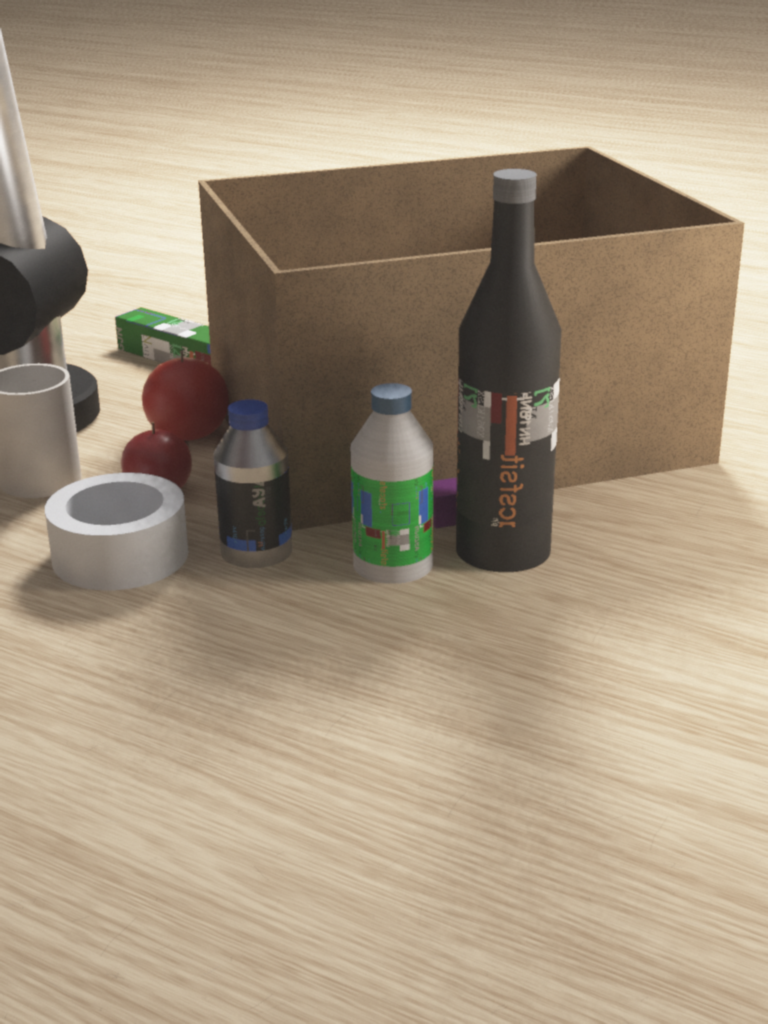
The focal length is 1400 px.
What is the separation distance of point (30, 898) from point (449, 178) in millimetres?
852

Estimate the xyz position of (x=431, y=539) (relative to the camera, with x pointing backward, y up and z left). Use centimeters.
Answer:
(-108.7, -2.1, -3.7)

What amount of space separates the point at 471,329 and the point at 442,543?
196mm

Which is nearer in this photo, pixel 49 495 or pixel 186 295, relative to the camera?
pixel 49 495

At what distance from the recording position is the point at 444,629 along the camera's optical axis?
1020 millimetres

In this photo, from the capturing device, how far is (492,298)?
101.0 cm

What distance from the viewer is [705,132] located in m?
2.46

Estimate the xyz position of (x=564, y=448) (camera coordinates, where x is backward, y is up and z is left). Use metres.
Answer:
(-1.206, 0.054, -0.155)

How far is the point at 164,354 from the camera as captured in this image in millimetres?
1493

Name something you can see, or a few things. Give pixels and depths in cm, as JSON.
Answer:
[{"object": "bottle", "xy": [508, 396], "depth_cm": 102.5}]

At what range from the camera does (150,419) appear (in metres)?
1.30

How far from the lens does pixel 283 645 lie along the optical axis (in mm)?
1004

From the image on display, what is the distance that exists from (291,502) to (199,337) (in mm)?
375

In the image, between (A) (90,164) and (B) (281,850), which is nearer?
(B) (281,850)

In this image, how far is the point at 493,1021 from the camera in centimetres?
69.6

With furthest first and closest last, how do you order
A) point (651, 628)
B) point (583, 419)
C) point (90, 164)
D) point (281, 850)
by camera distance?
point (90, 164), point (583, 419), point (651, 628), point (281, 850)

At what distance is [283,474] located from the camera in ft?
3.56

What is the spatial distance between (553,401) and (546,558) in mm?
134
